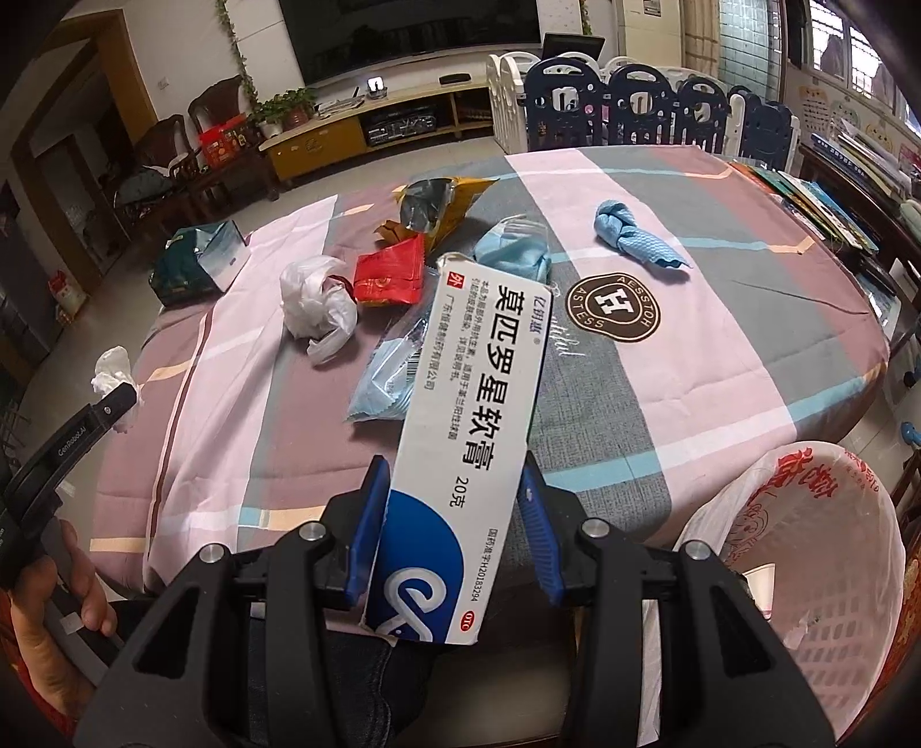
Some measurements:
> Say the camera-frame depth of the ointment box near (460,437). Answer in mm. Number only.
109
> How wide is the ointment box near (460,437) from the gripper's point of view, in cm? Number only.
4.0
